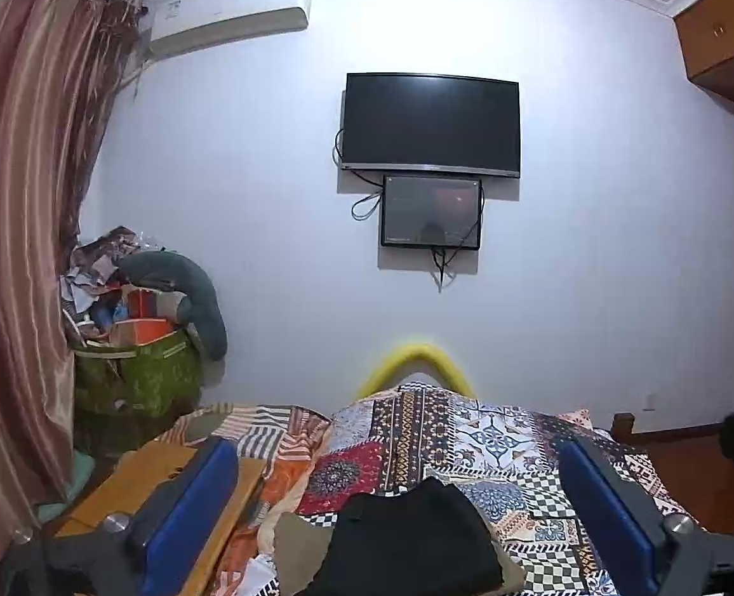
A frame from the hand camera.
**Question:** From the camera's viewpoint, is the point at [391, 71] closer in than the folded olive-tan garment at [296, 540]?
**Answer:** No

**Question:** What is the distance between the camera and the point at [333, 341]? Answer in a sentence.
**Answer:** I'd say 5.5 feet.

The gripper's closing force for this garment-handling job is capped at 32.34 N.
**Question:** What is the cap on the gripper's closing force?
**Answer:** The closing force is capped at 32.34 N.

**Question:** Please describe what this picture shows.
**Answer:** A gripper's view of a bedroom shows clothing on a patterned bed, with screens mounted on a pale wall and a cluttered green container near a curtain.

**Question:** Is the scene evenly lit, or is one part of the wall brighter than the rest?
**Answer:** The lighting is uneven, with the upper part of the wall brighter than the lower part.

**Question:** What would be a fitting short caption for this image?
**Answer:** Gripper above clothes on a bed

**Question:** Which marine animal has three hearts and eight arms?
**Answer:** An octopus

